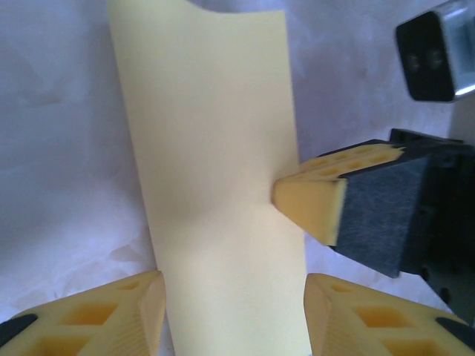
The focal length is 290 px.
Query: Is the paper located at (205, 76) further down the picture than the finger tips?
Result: no
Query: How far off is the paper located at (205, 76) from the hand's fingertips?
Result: 0.098 meters
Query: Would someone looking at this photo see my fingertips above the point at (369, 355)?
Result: yes
